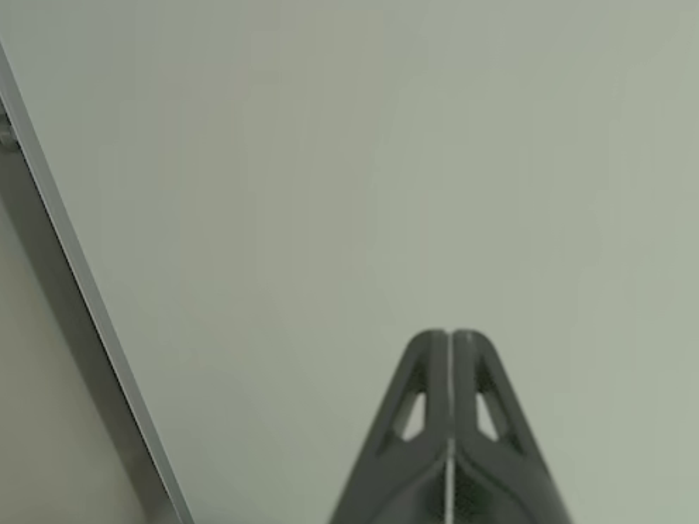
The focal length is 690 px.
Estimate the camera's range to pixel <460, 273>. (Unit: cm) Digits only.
64.9

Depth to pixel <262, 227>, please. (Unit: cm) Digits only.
66.6

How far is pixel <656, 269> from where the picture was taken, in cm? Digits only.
60.1

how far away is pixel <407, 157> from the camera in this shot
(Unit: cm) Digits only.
60.0

